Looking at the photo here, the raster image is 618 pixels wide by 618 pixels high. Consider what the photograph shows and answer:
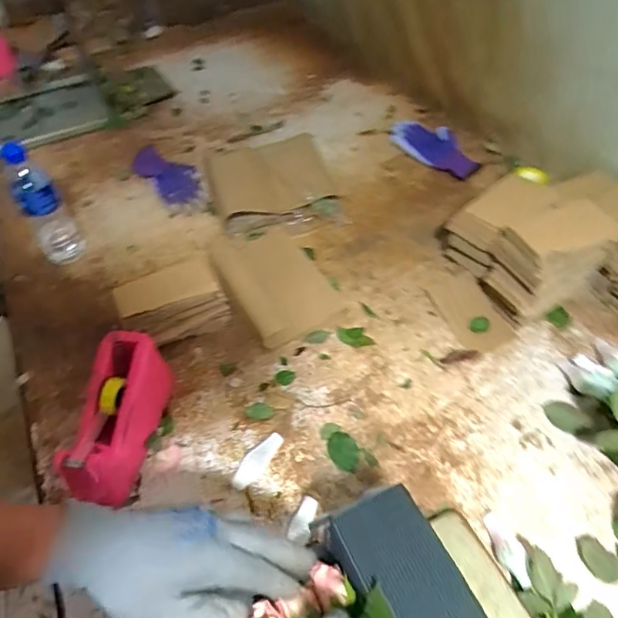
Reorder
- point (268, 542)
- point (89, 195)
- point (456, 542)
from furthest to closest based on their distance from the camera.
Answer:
point (89, 195), point (456, 542), point (268, 542)

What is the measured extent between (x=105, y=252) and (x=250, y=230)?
251 mm

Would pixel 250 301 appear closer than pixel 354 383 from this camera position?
No

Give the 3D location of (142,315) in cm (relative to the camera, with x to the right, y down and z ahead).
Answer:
(-23.2, 0.9, 68.0)

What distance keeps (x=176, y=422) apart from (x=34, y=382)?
0.230 m

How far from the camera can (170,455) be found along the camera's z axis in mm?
641

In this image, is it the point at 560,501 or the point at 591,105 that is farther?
the point at 591,105

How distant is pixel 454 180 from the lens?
100.2cm

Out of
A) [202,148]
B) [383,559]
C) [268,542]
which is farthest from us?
[202,148]

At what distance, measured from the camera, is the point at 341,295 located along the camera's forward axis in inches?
32.28

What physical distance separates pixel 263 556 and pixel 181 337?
404 mm

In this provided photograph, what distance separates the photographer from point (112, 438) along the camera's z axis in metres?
0.590

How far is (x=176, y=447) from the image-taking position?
25.49 inches

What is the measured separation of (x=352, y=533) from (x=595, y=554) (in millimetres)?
318

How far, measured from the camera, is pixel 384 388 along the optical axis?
0.709m

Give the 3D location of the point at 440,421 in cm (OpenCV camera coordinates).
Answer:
(18.1, 15.4, 67.3)

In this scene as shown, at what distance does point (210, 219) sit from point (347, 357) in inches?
15.00

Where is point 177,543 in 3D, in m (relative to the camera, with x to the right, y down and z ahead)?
(-0.095, 0.170, 0.355)

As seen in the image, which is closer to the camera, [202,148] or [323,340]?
[323,340]

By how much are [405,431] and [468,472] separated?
9.3cm

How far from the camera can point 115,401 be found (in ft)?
1.998

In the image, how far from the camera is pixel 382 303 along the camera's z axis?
804mm

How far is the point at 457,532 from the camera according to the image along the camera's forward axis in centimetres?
56.8
